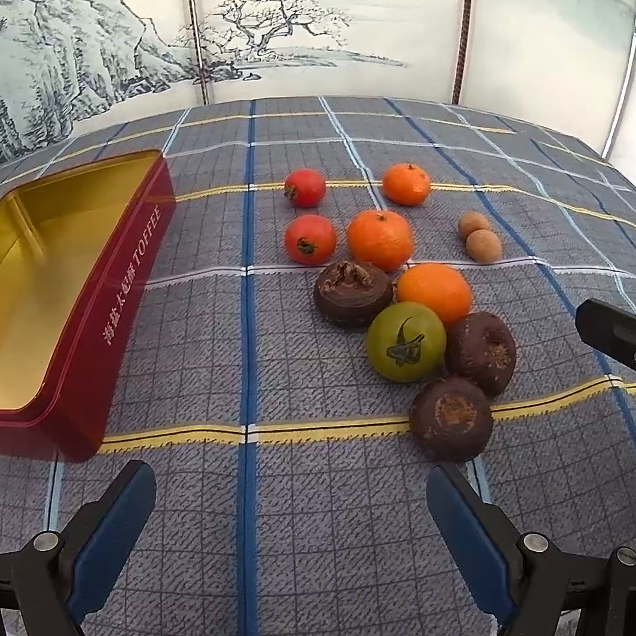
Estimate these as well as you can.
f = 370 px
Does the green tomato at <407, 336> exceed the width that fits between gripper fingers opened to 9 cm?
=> no
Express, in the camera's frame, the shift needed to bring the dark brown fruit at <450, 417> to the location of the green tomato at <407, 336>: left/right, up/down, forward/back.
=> left: 1.6 cm; up: 3.4 cm; forward: 1.1 cm
